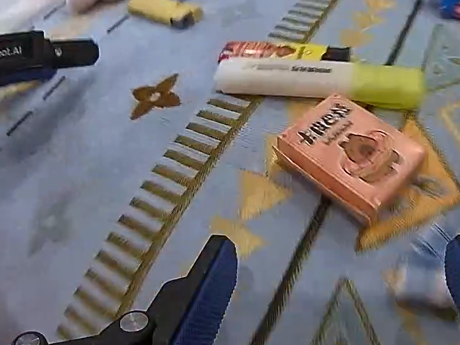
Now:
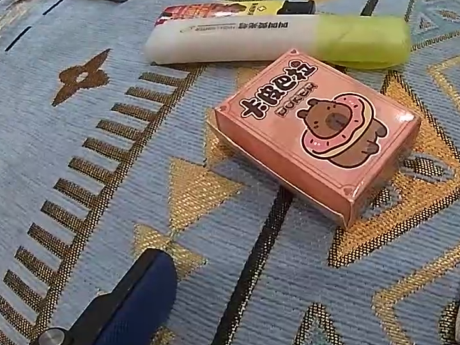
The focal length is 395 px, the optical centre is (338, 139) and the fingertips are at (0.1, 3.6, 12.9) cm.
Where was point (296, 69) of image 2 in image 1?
[337, 109]
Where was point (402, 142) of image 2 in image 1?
[413, 168]
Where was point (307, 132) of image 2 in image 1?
[345, 157]
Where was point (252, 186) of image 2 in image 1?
[301, 192]
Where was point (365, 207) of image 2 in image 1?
[384, 213]
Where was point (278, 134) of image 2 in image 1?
[324, 157]
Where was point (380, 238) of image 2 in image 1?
[394, 235]
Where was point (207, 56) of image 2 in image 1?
[265, 90]
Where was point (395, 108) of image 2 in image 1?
[409, 143]
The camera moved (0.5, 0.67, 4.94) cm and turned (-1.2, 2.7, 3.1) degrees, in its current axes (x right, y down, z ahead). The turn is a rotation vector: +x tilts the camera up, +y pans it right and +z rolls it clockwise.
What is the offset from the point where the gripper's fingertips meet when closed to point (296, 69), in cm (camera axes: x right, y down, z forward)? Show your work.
In image 1: (337, 109)
Lens distortion: small
With the camera's turn undone = (337, 109) rotated by (1.2, -2.7, -3.1) degrees = (317, 101)
Parallax in y = 101 - 69 = 32 px
Pixels from centre = 101 - 139 = -38 px
Depth = (focal length * move down - pixels from centre * move ahead) / parallax = (395 * 0.67 - (-38) * 4.94) / 32 = (264.65 - (-187.72)) / 32 = 452.37 / 32 = 14.1 cm
Right of the camera = (x - centre x) * depth / focal length = (296 - 338) * 14.1 / 395 = -1.5 cm
Down from the camera = (y - centre y) * depth / focal length = (69 - 139) * 14.1 / 395 = -2.5 cm
From the fingertips = (right, down, depth) - fingertips = (-1.5, -2.5, 14.1) - (0.1, 3.6, 12.9) = (-1.6, -6.1, 1.2) cm
If I closed now, would that point be between the fingertips? no
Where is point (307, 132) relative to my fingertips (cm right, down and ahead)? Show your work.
In image 1: (345, 157)
Lens distortion: small
With the camera's turn undone = (345, 157) rotated by (1.2, -2.7, -3.1) degrees = (327, 149)
Parallax in x = 327 - 307 = 20 px
Pixels from centre = 327 - 338 = -11 px
Depth = (focal length * move right - pixels from centre * move ahead) / parallax = (395 * 0.5 - (-11) * 4.94) / 20 = (197.5 - (-54.34)) / 20 = 251.84 / 20 = 12.6 cm
Right of the camera = (x - centre x) * depth / focal length = (307 - 338) * 12.6 / 395 = -1.0 cm
Down from the camera = (y - centre y) * depth / focal length = (132 - 139) * 12.6 / 395 = -0.2 cm
From the fingertips = (right, down, depth) - fingertips = (-1.0, -0.2, 12.6) - (0.1, 3.6, 12.9) = (-1.1, -3.8, -0.3) cm
If I closed now, would that point be between the fingertips? no
